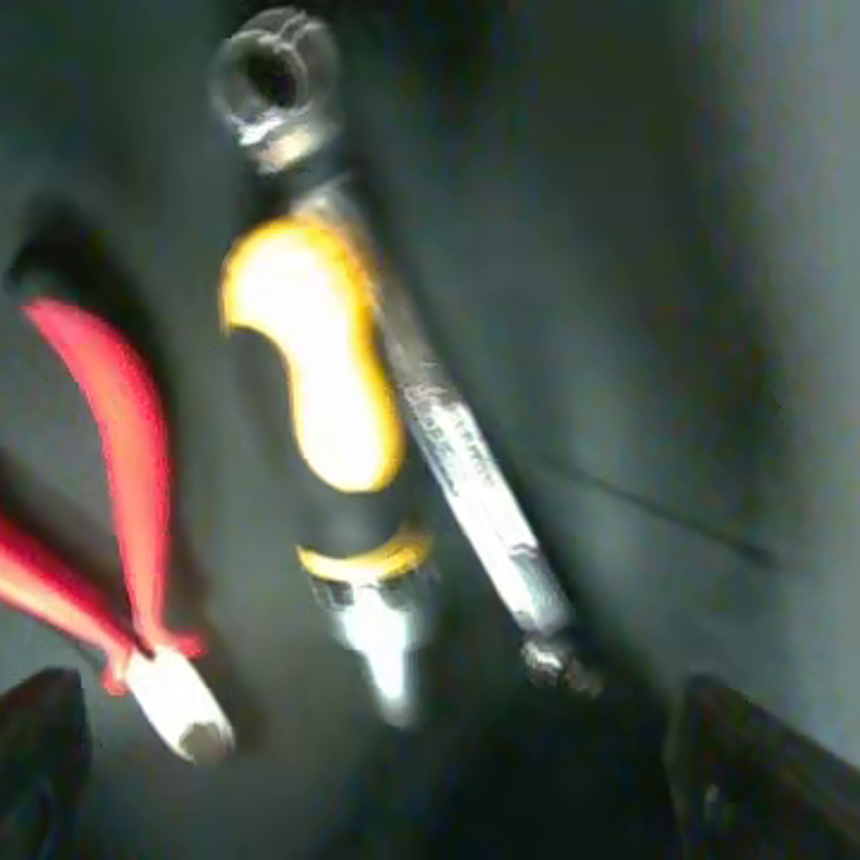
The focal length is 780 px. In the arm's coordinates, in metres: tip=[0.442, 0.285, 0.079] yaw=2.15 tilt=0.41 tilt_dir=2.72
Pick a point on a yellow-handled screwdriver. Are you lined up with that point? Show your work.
Yellow-handled screwdriver: at (326, 409)
Where the gripper would land: (250, 514)
Gap right in the image ≈ 0.009 m
Gap up in the image ≈ 0.028 m
Image right, in the arm's axes = (cos(yaw), sin(yaw)) = (cos(2.15), sin(2.15)) = (-0.547, 0.837)
Image up, in the arm's axes = (-sin(yaw), cos(yaw)) = (-0.837, -0.547)
Move = gap right × image right + gap up × image up = 0.009 × (-0.547, 0.837) + 0.028 × (-0.837, -0.547) = (-0.028, -0.008) m
Goal = tip + move = (0.442, 0.285) + (-0.028, -0.008) = (0.414, 0.277) m
Distance to move = √((-0.028)² + (-0.008)²) = 0.029 m
Lined up (within 0.02 m)? 0.029 ≥ 0.02, so no
